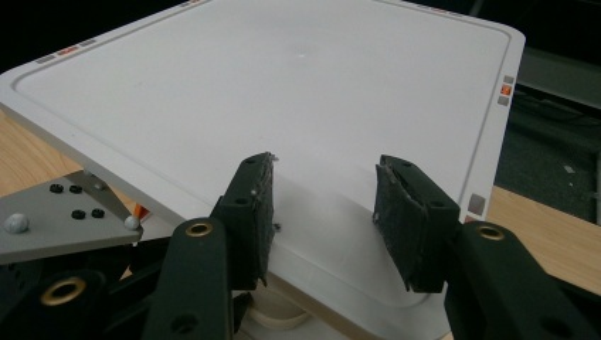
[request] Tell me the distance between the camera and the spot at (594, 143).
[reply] 1433 mm
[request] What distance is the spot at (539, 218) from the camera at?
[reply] 322 mm
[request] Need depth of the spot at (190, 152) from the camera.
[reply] 133 mm
